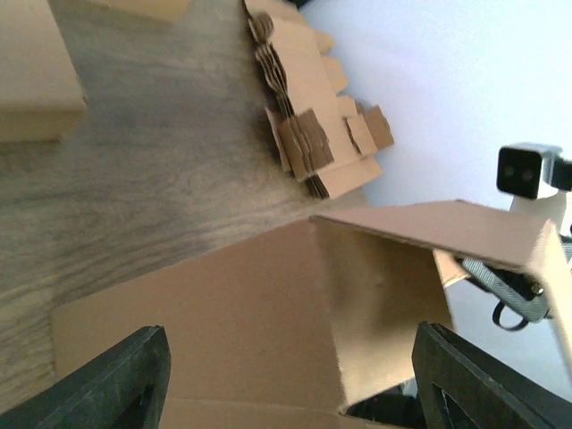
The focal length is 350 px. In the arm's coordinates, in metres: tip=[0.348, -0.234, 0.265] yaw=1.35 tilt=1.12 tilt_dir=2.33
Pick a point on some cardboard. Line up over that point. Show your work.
Cardboard: at (42, 103)
Going straight down, the gripper lands at: (21, 361)
Gap right in the picture ≈ -0.045 m (measured in the arm's xy plane; from this camera angle, the point appears right of the landing spot)
Gap up in the picture ≈ 0.169 m
Picture right, in the arm's axes = (cos(yaw), sin(yaw)) = (cos(1.35), sin(1.35)) = (0.219, 0.976)
Picture up, in the arm's axes = (-sin(yaw), cos(yaw)) = (-0.976, 0.219)
Move = gap right × picture right + gap up × picture up = -0.045 × (0.219, 0.976) + 0.169 × (-0.976, 0.219) = (-0.175, -0.007) m
New position = tip + move = (0.348, -0.234) + (-0.175, -0.007) = (0.173, -0.241) m
Length of the move = √((-0.175)² + (-0.007)²) = 0.175 m
Lined up already (within 0.02 m)? 0.175 ≥ 0.02, so no
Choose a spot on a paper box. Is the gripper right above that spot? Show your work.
Paper box: at (324, 325)
Going straight down, the gripper lands at: (21, 361)
Gap right in the picture ≈ 0.018 m
Gap up in the picture ≈ 0.007 m
Picture right, in the arm's axes = (cos(yaw), sin(yaw)) = (cos(1.35), sin(1.35)) = (0.219, 0.976)
Picture up, in the arm's axes = (-sin(yaw), cos(yaw)) = (-0.976, 0.219)
Move = gap right × picture right + gap up × picture up = 0.018 × (0.219, 0.976) + 0.007 × (-0.976, 0.219) = (-0.003, 0.019) m
New position = tip + move = (0.348, -0.234) + (-0.003, 0.019) = (0.345, -0.215) m
Length of the move = √((-0.003)² + 0.019²) = 0.019 m
Lined up (within 0.02 m)? 0.019 < 0.02, so yes
